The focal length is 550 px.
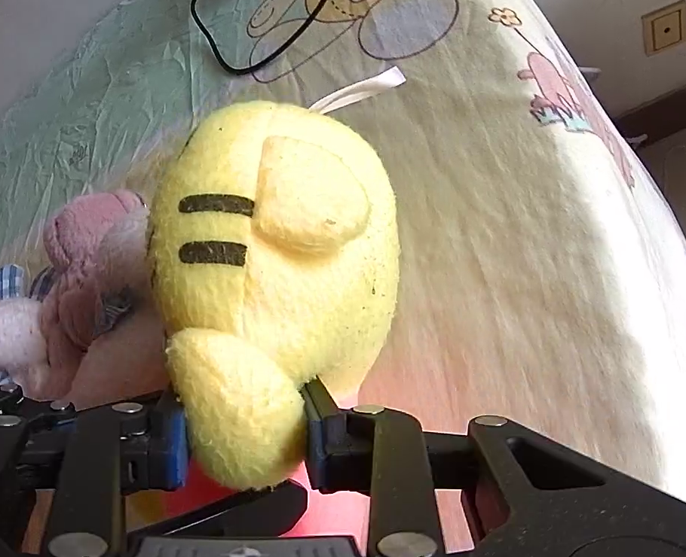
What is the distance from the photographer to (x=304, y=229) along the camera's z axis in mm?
119

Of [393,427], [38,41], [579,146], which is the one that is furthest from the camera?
[38,41]

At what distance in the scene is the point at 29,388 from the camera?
30.5 centimetres

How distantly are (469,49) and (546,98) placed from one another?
5.4cm

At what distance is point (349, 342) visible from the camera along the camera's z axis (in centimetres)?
13.1

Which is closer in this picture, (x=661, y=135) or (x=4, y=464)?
(x=4, y=464)

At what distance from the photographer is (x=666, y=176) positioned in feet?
2.99

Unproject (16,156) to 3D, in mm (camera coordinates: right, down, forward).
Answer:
(-385, -145, 578)

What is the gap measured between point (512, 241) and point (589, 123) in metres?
0.07

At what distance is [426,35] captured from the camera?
288 mm

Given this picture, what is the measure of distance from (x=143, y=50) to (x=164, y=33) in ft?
0.10

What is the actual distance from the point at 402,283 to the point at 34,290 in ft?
0.93

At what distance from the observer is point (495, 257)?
0.22 meters

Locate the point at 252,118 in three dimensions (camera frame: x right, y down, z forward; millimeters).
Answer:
(-21, -39, 131)

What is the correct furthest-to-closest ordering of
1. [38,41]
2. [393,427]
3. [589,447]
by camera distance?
[38,41]
[589,447]
[393,427]

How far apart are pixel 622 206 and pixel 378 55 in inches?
6.42

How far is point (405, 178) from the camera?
263mm

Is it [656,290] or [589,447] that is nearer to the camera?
[589,447]

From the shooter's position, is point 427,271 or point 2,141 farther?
point 2,141

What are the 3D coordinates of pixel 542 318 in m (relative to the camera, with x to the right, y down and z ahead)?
(0.076, 0.015, 0.205)

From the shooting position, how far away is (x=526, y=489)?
0.07 metres

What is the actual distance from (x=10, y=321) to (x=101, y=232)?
0.09 m

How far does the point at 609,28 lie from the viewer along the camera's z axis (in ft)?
2.33
